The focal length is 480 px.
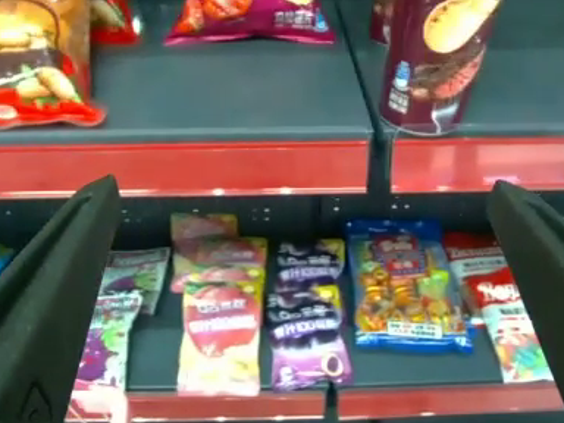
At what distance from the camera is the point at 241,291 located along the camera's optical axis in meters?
0.69

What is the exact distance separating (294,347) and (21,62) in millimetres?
478

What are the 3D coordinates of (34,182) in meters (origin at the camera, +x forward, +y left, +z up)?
(0.360, 0.188, 0.022)

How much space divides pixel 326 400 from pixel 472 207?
39.7cm

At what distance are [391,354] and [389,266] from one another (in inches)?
5.28

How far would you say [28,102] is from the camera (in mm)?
354

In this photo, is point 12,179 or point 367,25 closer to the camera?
point 12,179

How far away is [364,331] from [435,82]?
1.366 feet

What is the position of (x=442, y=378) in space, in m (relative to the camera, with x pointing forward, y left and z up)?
(0.643, -0.215, -0.223)

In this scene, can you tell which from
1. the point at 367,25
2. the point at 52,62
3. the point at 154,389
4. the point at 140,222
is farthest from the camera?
the point at 140,222

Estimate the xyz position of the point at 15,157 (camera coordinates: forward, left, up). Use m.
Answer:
(0.351, 0.198, 0.040)

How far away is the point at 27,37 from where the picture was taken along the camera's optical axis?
352 mm

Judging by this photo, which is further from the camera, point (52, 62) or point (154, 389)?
point (154, 389)

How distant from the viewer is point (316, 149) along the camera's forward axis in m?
0.35

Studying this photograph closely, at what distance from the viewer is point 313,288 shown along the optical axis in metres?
0.73

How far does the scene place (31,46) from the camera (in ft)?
1.15

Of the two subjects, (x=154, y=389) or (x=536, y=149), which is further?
(x=154, y=389)

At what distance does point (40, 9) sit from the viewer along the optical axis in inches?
14.29

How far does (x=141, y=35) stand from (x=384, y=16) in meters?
0.24

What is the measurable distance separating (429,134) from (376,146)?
0.04 meters

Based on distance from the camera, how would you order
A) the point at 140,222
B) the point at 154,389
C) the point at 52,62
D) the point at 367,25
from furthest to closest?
the point at 140,222 → the point at 154,389 → the point at 367,25 → the point at 52,62

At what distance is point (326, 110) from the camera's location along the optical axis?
1.239 feet

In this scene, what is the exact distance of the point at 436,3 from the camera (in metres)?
0.30
